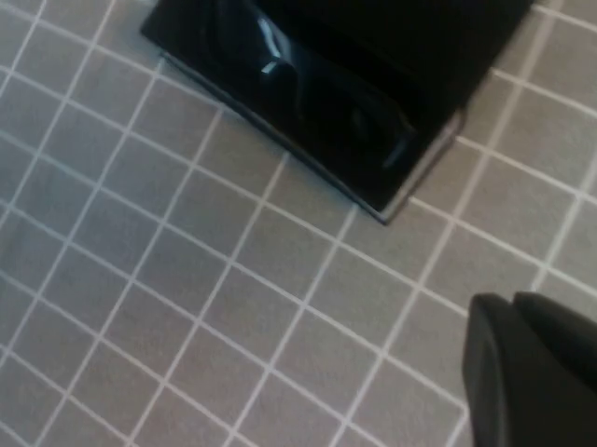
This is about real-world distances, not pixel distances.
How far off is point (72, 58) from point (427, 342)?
0.284 meters

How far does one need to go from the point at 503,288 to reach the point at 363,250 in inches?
2.86

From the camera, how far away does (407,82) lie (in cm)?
27.0

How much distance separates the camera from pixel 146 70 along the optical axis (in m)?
0.355

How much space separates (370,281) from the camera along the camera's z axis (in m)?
0.302

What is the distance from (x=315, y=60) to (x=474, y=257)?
0.129 metres

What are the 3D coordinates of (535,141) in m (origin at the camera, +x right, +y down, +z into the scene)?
(0.121, -0.048, 0.290)

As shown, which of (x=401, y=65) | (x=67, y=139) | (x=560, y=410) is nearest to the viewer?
(x=560, y=410)

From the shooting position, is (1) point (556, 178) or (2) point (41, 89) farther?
(2) point (41, 89)

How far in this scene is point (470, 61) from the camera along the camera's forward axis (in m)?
0.262

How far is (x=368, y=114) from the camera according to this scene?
0.905 feet

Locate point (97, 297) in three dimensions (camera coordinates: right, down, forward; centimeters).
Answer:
(-12.1, 3.8, 34.5)

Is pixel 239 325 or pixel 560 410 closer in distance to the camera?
pixel 560 410

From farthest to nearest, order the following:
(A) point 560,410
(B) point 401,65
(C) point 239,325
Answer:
(C) point 239,325
(B) point 401,65
(A) point 560,410

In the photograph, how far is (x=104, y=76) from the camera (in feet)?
1.190

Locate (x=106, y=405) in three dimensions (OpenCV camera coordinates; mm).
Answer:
(-111, 100, 334)

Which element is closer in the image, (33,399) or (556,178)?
(556,178)

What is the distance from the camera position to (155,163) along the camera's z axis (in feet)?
1.143

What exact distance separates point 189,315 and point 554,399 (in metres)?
0.264

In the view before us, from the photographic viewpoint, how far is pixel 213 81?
12.30 inches

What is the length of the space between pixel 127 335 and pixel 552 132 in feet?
0.850

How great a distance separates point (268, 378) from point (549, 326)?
224 mm

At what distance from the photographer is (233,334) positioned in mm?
318
